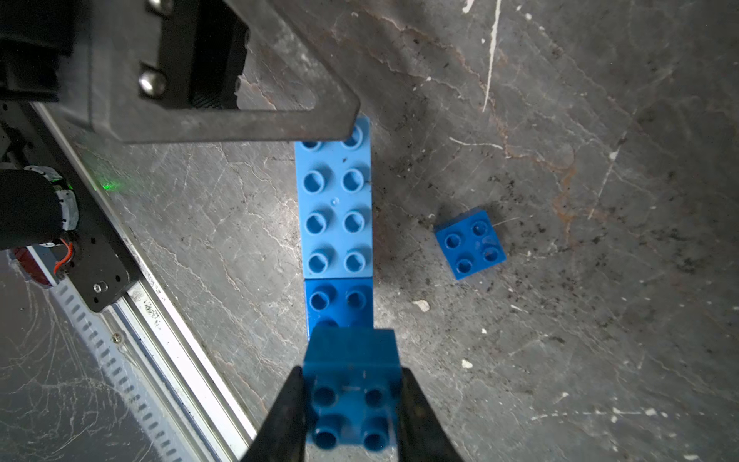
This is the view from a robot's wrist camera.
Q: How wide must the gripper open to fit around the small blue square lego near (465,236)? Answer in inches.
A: To fit around the small blue square lego near (465,236), the fingers should spread 1.2 in.
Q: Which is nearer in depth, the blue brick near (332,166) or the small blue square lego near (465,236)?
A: Of the blue brick near (332,166) and the small blue square lego near (465,236), nearest the camera position is the blue brick.
